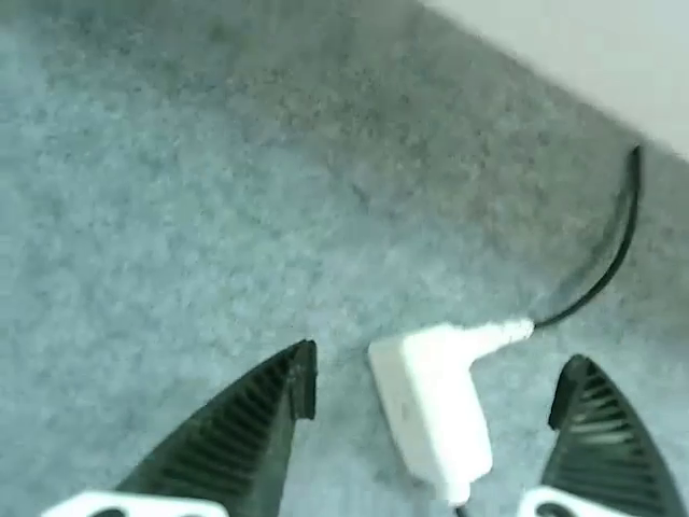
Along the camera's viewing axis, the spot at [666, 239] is 9.3in out.
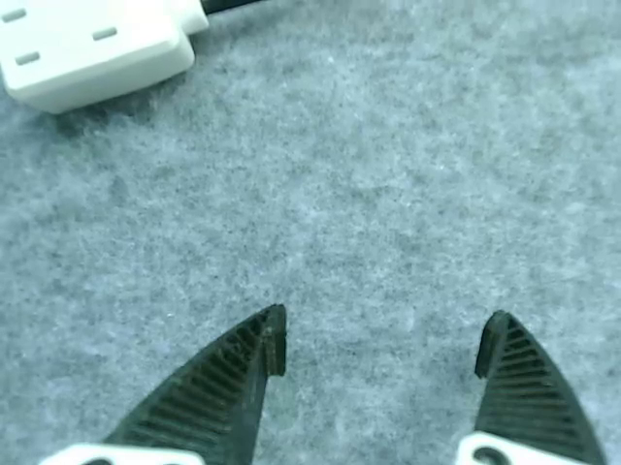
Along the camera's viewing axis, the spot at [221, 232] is 5.3in out.
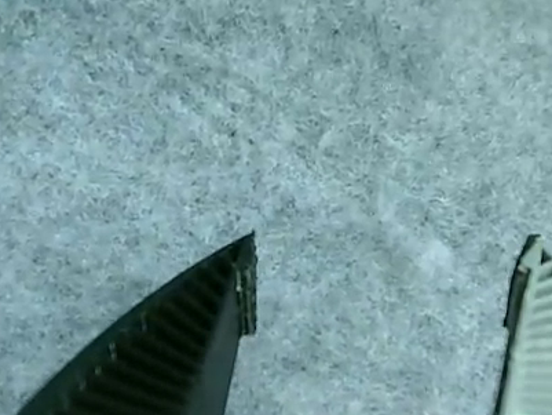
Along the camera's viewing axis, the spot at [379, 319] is 6.6in out.
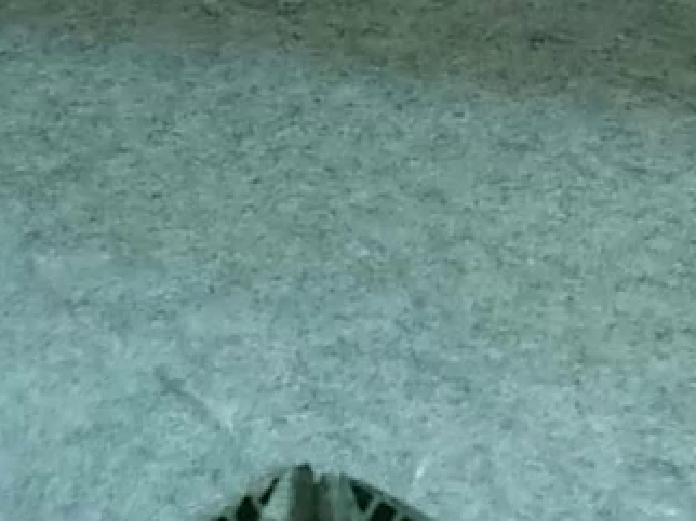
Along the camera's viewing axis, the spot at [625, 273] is 11.0in out.
